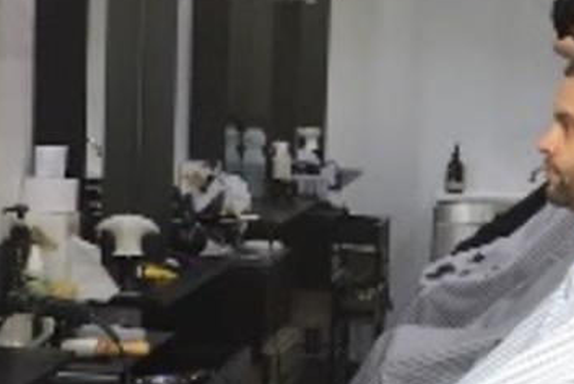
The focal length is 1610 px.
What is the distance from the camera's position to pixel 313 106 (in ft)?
20.1

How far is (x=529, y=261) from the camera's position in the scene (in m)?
4.18

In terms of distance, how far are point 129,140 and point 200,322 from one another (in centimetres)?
47

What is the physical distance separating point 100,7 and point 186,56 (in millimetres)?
828

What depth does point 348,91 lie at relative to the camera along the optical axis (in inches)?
264

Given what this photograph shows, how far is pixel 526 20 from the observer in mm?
6704

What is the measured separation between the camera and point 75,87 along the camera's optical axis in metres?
3.37

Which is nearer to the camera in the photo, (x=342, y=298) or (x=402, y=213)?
(x=342, y=298)

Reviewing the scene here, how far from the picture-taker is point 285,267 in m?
3.98

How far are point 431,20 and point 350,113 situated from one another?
523 mm

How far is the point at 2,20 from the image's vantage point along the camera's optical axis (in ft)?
9.71

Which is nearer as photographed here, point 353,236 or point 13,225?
point 13,225

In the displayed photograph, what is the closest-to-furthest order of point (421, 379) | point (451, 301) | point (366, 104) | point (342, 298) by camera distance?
point (421, 379), point (451, 301), point (342, 298), point (366, 104)

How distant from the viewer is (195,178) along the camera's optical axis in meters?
4.14

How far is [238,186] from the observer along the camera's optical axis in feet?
14.2

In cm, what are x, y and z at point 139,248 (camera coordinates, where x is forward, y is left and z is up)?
(328, 30, -11)

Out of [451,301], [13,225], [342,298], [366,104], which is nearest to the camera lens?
[13,225]

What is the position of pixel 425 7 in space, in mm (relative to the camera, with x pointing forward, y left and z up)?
(6748, -579, 771)

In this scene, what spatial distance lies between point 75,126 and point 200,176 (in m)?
0.82

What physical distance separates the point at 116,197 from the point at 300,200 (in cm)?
144

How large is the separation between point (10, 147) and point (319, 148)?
2.99m

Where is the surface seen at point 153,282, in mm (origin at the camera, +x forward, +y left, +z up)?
(3151, 259, -176)

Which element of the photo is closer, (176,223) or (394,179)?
(176,223)
